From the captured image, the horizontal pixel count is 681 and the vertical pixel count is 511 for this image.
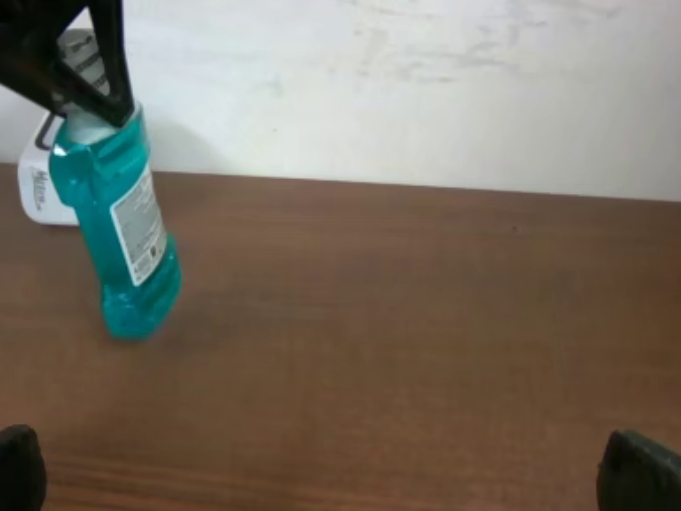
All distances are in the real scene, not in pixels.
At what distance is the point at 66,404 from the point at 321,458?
153 millimetres

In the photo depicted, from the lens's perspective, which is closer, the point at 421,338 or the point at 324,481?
the point at 324,481

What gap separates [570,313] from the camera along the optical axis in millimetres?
436

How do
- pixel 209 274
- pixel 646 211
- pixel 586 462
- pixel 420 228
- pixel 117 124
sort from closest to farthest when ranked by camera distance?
pixel 117 124
pixel 586 462
pixel 209 274
pixel 420 228
pixel 646 211

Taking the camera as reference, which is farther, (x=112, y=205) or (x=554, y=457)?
(x=554, y=457)

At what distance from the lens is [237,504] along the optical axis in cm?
27.9

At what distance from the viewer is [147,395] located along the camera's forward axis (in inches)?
13.31

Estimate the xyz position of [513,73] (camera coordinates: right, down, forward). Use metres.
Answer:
(0.170, -0.179, 0.568)

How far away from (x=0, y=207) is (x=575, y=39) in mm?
575

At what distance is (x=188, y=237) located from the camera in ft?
1.66

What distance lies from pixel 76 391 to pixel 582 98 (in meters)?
0.52

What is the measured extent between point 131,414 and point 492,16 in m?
0.47

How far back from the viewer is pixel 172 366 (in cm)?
36.1

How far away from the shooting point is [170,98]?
0.59 metres

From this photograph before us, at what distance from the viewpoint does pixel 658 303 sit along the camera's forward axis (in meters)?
0.46

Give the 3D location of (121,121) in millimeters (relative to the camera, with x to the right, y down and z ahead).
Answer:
(-110, -67, 282)

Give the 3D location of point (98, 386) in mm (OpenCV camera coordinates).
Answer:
(-147, 79, 343)

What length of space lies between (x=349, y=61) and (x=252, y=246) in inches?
8.49

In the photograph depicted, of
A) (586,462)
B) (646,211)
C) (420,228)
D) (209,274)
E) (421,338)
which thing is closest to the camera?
(586,462)

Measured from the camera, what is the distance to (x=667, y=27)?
1.777 ft

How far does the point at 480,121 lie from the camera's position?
594 mm

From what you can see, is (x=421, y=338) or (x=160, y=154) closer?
(x=421, y=338)

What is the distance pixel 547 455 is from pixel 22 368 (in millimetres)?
316
